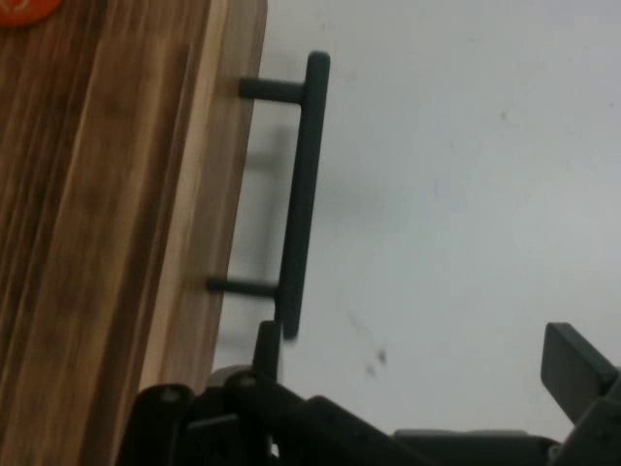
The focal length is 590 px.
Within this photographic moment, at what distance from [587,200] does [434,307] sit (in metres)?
0.13

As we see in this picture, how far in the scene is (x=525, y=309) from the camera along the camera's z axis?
0.40 metres

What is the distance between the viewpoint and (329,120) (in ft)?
1.45

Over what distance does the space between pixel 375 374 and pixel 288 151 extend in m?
0.17

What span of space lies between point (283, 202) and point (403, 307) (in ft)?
0.38

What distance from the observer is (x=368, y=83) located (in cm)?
44.7

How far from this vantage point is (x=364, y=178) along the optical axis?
0.43 m

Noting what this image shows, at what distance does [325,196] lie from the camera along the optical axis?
0.43 meters

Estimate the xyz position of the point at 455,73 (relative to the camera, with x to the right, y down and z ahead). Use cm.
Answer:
(10.9, -12.0, 44.6)

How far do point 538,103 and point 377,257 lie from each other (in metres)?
0.17

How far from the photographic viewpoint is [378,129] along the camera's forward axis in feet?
1.44

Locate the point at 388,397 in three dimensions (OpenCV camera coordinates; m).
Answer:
(0.052, 0.110, 0.393)

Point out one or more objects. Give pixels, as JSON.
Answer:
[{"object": "black drawer handle", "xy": [299, 193]}]

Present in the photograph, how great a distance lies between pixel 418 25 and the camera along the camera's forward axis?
0.46 metres

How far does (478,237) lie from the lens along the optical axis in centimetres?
41.7
